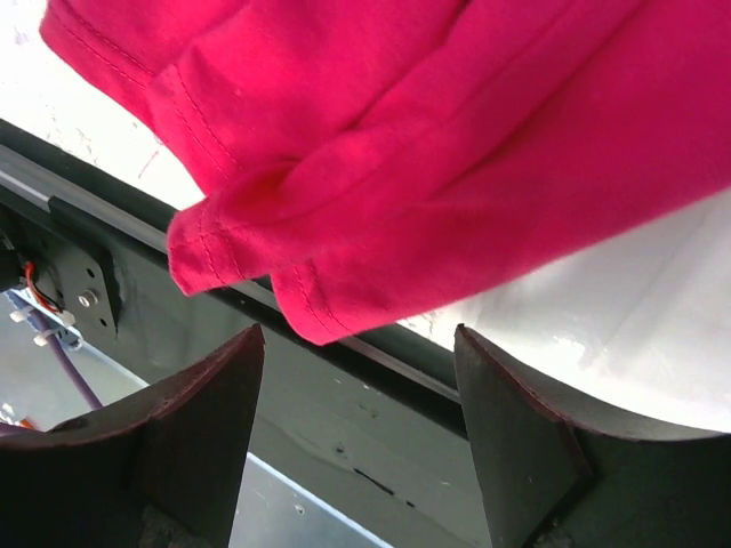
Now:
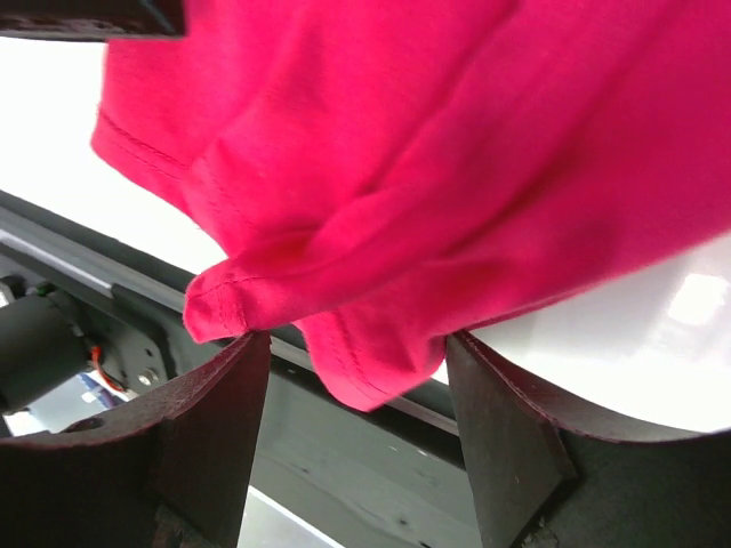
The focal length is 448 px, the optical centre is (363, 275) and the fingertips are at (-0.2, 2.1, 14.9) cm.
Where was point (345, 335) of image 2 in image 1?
[312, 269]
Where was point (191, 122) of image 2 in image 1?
[163, 22]
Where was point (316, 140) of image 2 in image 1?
[303, 63]
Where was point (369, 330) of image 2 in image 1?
[340, 267]
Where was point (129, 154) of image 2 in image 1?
[87, 48]
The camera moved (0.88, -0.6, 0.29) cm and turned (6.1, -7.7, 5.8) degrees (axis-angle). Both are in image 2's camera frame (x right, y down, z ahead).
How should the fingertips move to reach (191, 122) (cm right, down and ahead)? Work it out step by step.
Match in image 1: (163, 22)
Lens distortion: small
With the camera's turn undone = (163, 22) rotated by (-6.1, 7.7, -5.8) degrees = (220, 108)
Disparity in x = 220 - 191 = 29 px
Pixels from centre = 220 - 363 = -143 px
Depth = (focal length · move right - pixels from centre · move ahead) / disparity = (448 · 0.88 - (-143) · 0.29) / 29 = (394.24 - (-41.47)) / 29 = 435.71 / 29 = 15.0 cm
Right of the camera = (x - centre x) · depth / focal length = (191 - 363) · 15.0 / 448 = -5.8 cm
Down from the camera = (y - centre y) · depth / focal length = (122 - 275) · 15.0 / 448 = -5.1 cm
From the fingertips = (right, down, depth) - fingertips = (-5.8, -5.1, 15.0) - (-0.2, 2.1, 14.9) = (-5.6, -7.2, 0.1) cm
Would closing now pinch that exact spot? no
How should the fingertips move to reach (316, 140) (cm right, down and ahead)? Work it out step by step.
Match in image 1: (303, 63)
Lens distortion: small
With the camera's turn undone = (303, 63) rotated by (-6.1, 7.7, -5.8) degrees = (347, 124)
Disparity in x = 347 - 316 = 31 px
Pixels from centre = 347 - 363 = -16 px
Depth = (focal length · move right - pixels from centre · move ahead) / disparity = (448 · 0.88 - (-16) · 0.29) / 31 = (394.24 - (-4.64)) / 31 = 398.88 / 31 = 12.9 cm
Right of the camera = (x - centre x) · depth / focal length = (316 - 363) · 12.9 / 448 = -1.4 cm
Down from the camera = (y - centre y) · depth / focal length = (140 - 275) · 12.9 / 448 = -3.9 cm
From the fingertips = (right, down, depth) - fingertips = (-1.4, -3.9, 12.9) - (-0.2, 2.1, 14.9) = (-1.2, -6.0, -2.0) cm
Would closing now pinch that exact spot? no
